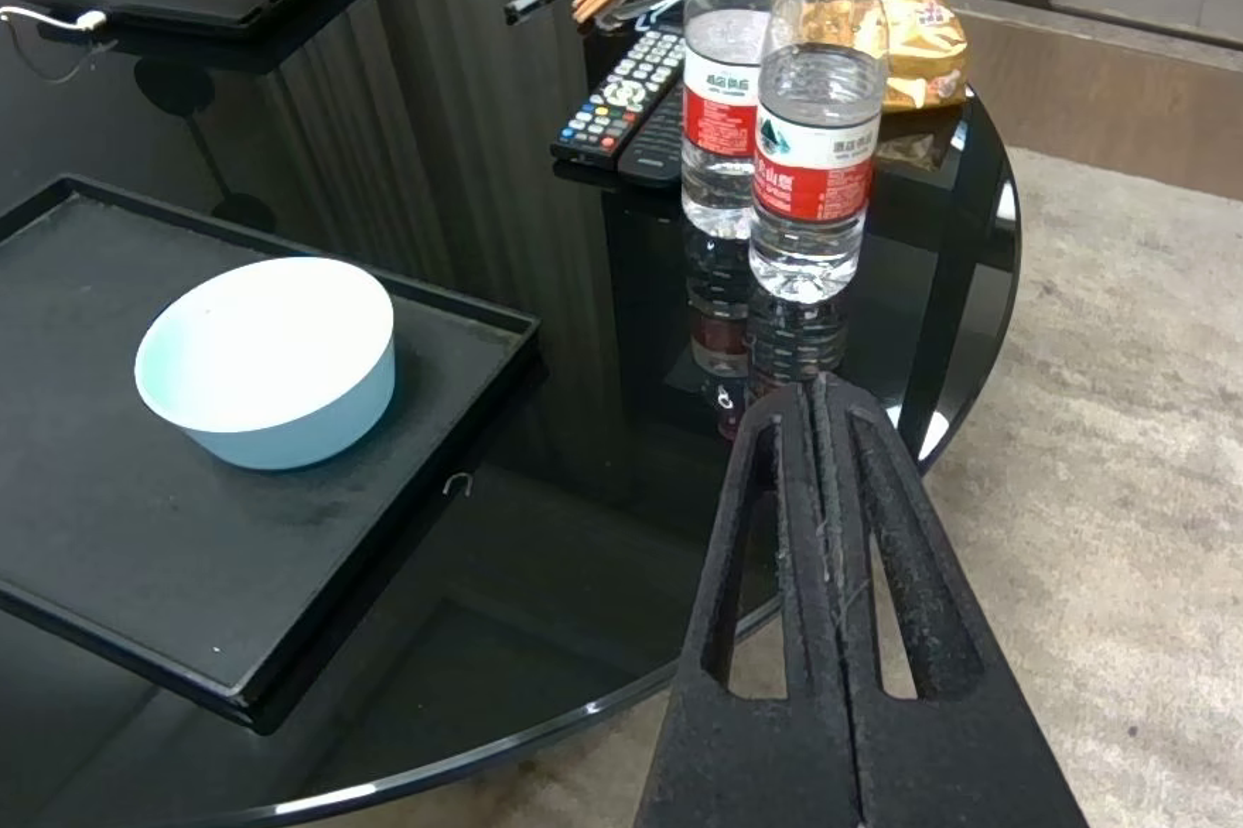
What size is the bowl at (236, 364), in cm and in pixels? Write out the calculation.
Physical size ≈ 12.2 cm
Endpoints: (133, 367), (393, 360)
Size in pixels = √((393 − 133)² + (367 − 360)²) = 260 px
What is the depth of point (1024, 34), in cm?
168.0
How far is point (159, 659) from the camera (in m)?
0.367
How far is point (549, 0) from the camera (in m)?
0.801
